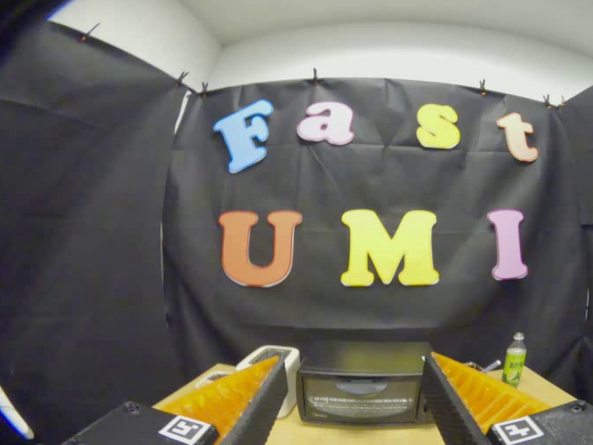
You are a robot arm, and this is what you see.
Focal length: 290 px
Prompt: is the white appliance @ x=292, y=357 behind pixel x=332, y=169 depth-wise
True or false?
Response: false

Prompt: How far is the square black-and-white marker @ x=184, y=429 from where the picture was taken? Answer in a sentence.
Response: The depth is 6.1 centimetres.

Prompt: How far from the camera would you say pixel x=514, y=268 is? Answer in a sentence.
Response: It's 81.7 centimetres away.

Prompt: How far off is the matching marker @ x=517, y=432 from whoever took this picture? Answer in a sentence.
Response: I'd say 4.0 centimetres.

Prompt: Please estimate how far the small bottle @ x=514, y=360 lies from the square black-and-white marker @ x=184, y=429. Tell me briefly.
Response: Around 83.0 centimetres, point to point.

